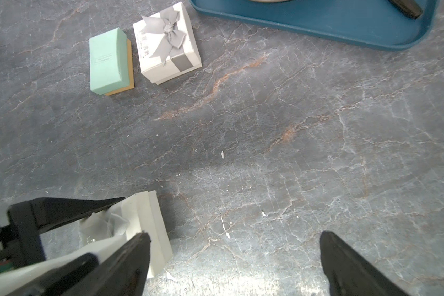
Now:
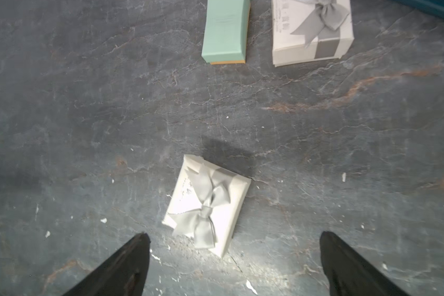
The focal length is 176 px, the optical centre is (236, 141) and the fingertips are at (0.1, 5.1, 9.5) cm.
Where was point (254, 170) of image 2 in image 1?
[156, 172]
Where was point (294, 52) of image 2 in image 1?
[158, 70]
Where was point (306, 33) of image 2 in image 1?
[161, 55]
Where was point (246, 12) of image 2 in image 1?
[123, 49]
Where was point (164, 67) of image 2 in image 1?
[67, 108]
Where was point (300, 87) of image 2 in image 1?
[179, 95]
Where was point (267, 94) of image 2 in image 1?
[156, 107]
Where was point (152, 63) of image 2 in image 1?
[56, 108]
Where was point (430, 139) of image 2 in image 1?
[270, 108]
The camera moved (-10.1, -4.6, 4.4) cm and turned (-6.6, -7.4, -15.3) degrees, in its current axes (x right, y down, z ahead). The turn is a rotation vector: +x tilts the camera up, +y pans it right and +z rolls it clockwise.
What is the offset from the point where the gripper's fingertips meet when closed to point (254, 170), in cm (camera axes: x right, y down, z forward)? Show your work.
In image 1: (156, 172)
Lens distortion: small
With the camera's turn undone = (156, 172) rotated by (6.6, 7.4, 15.3) degrees = (180, 133)
Parallax in x = 180 − 254 = -74 px
Pixels from centre = 180 − 236 = -56 px
Depth = (focal length × move right − pixels from centre × move ahead) / parallax = (176 × (-10.1) − (-56) × 4.4) / (-74) = (-1777.6 − (-246.4)) / (-74) = -1531.2 / (-74) = 20.7 cm
Right of the camera ≈ 2.2 cm
Down from the camera ≈ 3.2 cm
Offset = (right, down, depth) − fingertips = (2.2, 3.2, 20.7) − (0.1, 5.1, 9.5) = (2.1, -1.9, 11.2) cm
Between the fingers? no
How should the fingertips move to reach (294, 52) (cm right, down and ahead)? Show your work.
In image 1: (158, 70)
Lens distortion: small
With the camera's turn undone = (158, 70) rotated by (6.6, 7.4, 15.3) degrees = (204, 33)
Parallax in x = 204 − 294 = -90 px
Pixels from centre = 204 − 236 = -32 px
Depth = (focal length × move right − pixels from centre × move ahead) / parallax = (176 × (-10.1) − (-32) × 4.4) / (-90) = (-1777.6 − (-140.8)) / (-90) = -1636.8 / (-90) = 18.2 cm
Right of the camera ≈ 6.0 cm
Down from the camera ≈ -8.6 cm
Offset = (right, down, depth) − fingertips = (6.0, -8.6, 18.2) − (0.1, 5.1, 9.5) = (5.9, -13.7, 8.7) cm
Between the fingers? no
